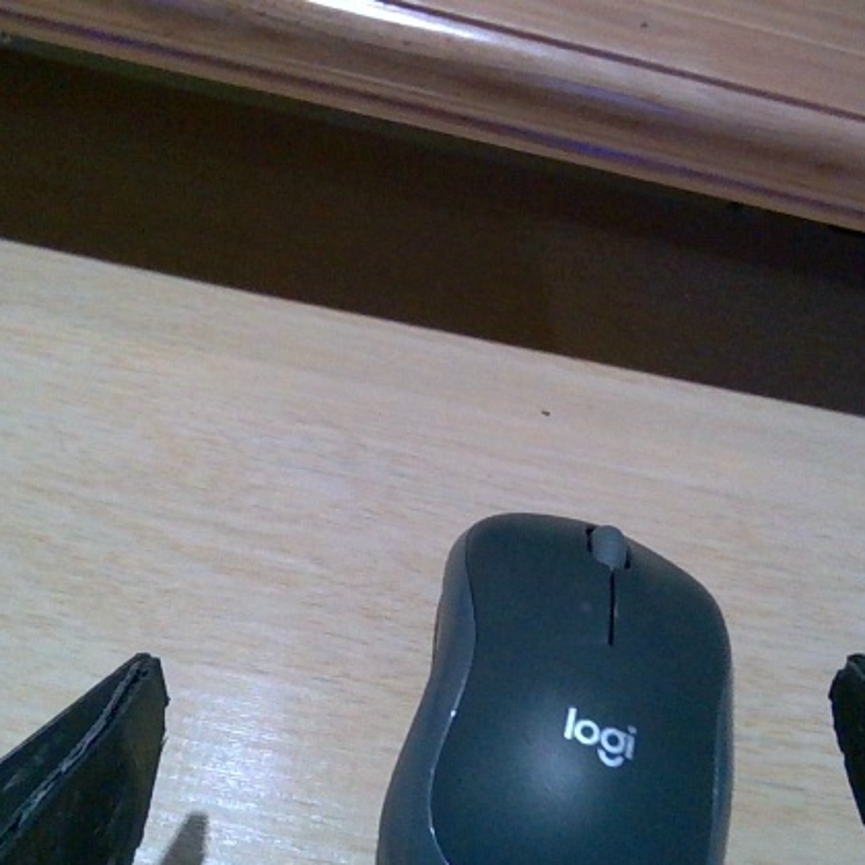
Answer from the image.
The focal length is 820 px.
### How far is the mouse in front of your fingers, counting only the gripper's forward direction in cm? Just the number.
1.1

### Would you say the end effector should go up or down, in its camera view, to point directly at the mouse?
down

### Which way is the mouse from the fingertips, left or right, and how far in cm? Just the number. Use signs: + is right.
1.4

